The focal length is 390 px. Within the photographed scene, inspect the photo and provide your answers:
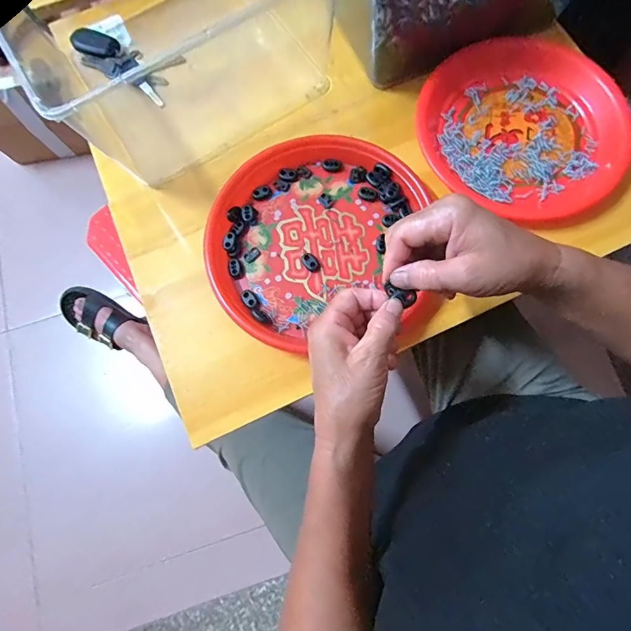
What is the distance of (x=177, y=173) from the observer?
470mm

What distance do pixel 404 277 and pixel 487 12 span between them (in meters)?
0.353

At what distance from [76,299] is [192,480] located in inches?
17.57

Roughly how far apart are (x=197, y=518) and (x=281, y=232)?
683mm

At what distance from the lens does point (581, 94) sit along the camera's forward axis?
1.448 ft

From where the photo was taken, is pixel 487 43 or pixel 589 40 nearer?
pixel 487 43

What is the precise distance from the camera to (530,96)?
0.453 metres

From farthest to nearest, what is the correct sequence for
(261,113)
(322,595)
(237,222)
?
(261,113) → (237,222) → (322,595)

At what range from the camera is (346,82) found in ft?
1.584

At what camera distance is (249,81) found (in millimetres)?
489

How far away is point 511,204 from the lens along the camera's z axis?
0.416 meters

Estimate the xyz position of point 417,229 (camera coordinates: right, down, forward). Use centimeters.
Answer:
(7.0, -5.9, 26.6)

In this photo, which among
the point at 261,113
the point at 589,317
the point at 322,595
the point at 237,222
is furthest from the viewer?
the point at 261,113

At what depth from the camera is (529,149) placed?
0.432 m

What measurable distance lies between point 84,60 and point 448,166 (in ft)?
1.568

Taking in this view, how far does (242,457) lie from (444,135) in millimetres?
500

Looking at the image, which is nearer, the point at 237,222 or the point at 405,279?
the point at 405,279

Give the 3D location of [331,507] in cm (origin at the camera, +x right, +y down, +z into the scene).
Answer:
(1.2, 13.3, 27.1)

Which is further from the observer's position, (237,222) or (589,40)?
(589,40)

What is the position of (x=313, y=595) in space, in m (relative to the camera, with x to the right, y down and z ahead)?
(-0.001, 0.191, 0.267)

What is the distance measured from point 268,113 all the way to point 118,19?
26.7cm

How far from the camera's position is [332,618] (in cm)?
25.7

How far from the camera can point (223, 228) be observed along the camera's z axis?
1.405 ft
